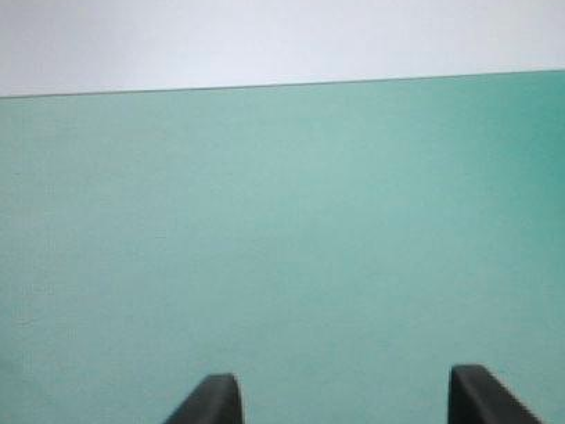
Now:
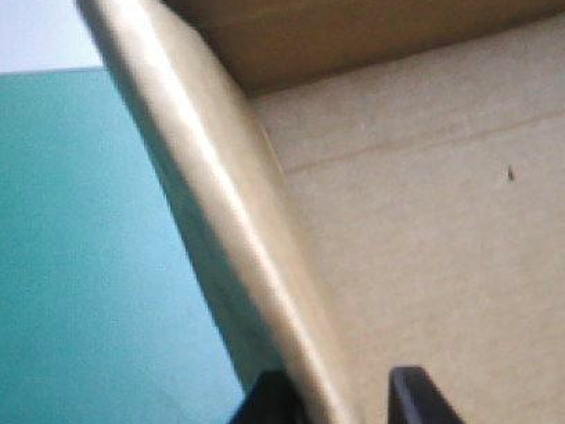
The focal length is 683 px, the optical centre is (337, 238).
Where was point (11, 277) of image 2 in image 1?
out of view
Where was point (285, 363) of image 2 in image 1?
moved
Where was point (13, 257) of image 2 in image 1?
out of view
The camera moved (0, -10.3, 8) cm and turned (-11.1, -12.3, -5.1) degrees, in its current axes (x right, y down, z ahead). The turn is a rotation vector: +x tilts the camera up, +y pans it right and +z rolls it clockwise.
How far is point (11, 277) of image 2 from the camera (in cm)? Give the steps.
In image 1: out of view, so can't triangulate
Depth by eye: about 38.3 cm
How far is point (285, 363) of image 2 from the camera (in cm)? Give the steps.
In image 1: it moved, so can't triangulate
Depth by eye: about 9.6 cm
